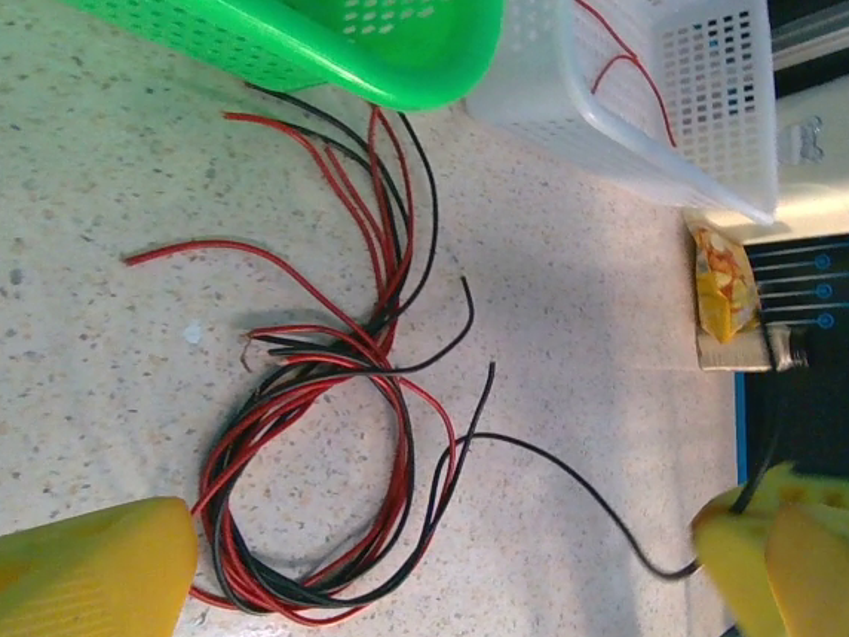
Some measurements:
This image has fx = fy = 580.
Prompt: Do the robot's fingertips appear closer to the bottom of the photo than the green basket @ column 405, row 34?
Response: Yes.

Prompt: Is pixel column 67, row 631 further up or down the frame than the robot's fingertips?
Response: In the frame, pixel column 67, row 631 appears further down.

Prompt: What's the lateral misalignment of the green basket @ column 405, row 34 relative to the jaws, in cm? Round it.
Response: Should be 3 cm left.

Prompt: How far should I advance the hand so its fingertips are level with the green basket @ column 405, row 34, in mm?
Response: Roughly 225 mm ahead of the tips.

